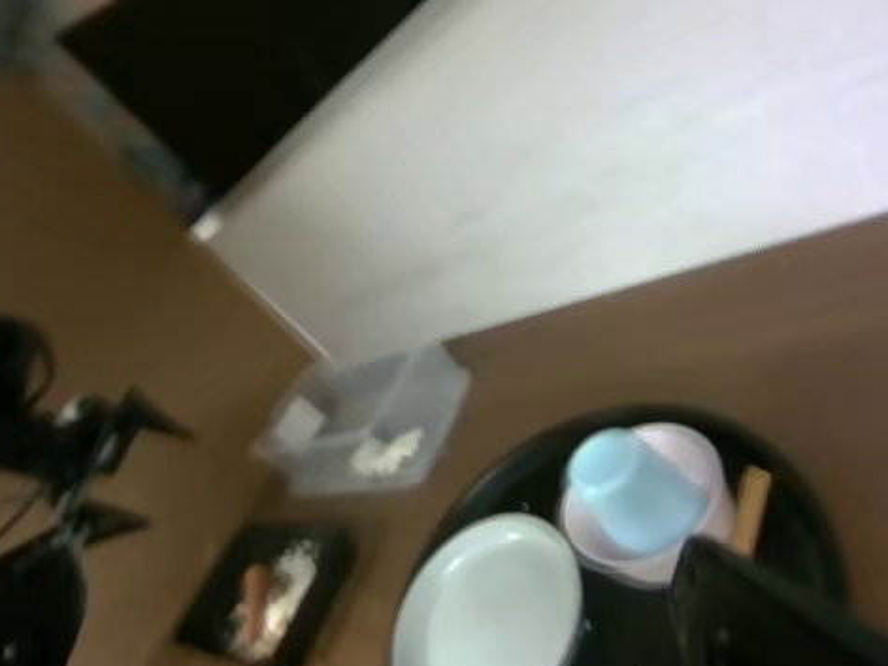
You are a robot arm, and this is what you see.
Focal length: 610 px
Query: Give the two-axis move, ignoring depth, that centers the gripper on the shallow black tray at (628, 640). In millimeters, please. Leave out the unit. Positive means right and down.
Result: 175, 289
Query: How far are the pincers' tips from the light-blue cup? In millimeters, please. Leave out the unit.
Result: 370
Query: Depth estimate for the shallow black tray at (628, 640), please. In millimeters, please. Leave out the unit.
Result: 414
